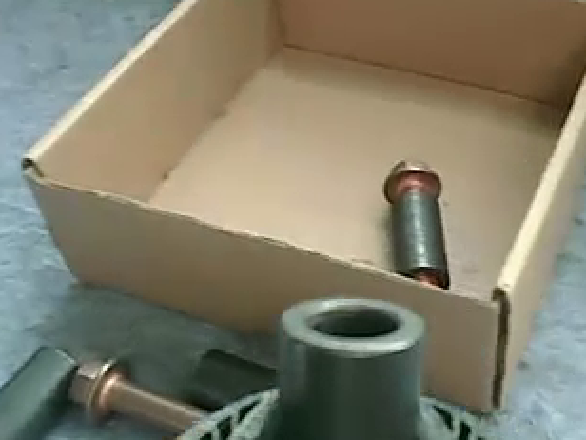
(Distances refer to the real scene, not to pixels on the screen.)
direct distance pixel (328, 178)–pixel (358, 244):
3.7 cm
pixel (358, 244) z distance from camera:
29.9 cm
pixel (58, 252) camera range:
31.5 cm
pixel (468, 360) depth value:
23.0 cm
line length pixel (58, 252) to pixel (468, 360):
15.7 cm
pixel (328, 178) compared to pixel (204, 385), nearer:
pixel (204, 385)
